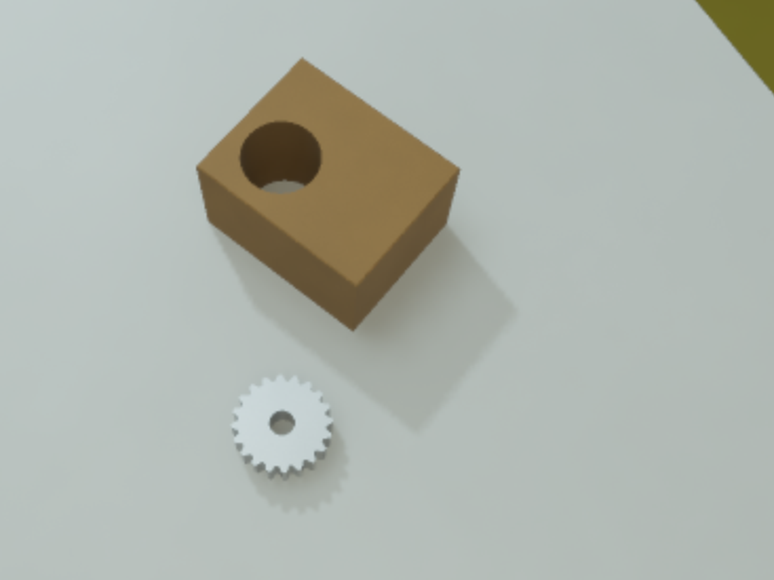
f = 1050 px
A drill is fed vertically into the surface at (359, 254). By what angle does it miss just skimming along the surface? ~90 degrees
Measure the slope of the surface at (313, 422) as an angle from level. ~1 degree
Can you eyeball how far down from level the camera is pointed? ~67 degrees
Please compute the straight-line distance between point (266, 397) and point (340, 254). ~5.4 cm
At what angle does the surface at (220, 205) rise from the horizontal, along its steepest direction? ~90 degrees
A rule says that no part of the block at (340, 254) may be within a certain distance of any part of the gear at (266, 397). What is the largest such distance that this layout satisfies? ~2.7 cm
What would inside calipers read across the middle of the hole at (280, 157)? ~2.7 cm
